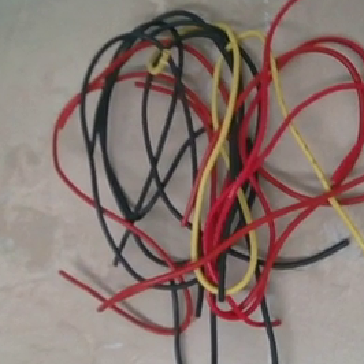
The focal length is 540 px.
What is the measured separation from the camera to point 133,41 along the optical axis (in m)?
0.321

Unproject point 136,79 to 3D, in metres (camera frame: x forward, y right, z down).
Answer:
(0.332, -0.028, -0.063)

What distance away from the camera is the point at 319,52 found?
0.924 ft

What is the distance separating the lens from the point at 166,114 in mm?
321

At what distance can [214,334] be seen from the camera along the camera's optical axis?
0.292 metres

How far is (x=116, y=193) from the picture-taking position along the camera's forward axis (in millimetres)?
324

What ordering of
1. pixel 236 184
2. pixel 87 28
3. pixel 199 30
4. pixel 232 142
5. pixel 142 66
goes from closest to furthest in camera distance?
pixel 236 184, pixel 232 142, pixel 199 30, pixel 142 66, pixel 87 28

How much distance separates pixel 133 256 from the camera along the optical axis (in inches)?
12.74

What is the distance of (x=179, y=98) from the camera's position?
11.90 inches

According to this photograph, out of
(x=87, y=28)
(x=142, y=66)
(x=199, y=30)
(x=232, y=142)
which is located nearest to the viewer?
(x=232, y=142)

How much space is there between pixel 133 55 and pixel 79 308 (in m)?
0.162

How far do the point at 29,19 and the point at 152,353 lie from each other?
0.792 ft

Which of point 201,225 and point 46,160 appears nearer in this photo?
point 201,225

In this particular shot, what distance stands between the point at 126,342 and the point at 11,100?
18.7 centimetres

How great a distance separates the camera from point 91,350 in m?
0.332

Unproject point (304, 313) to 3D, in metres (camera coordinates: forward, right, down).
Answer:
(0.275, 0.062, 0.067)

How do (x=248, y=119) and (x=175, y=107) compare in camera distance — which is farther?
(x=175, y=107)

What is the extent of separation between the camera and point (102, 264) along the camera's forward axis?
0.333 metres

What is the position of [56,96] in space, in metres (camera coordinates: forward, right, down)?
(0.361, -0.084, -0.057)

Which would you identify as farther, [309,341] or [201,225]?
[201,225]

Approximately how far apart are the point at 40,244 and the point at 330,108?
0.670 feet

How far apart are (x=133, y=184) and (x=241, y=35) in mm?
106

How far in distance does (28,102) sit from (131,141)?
0.093m
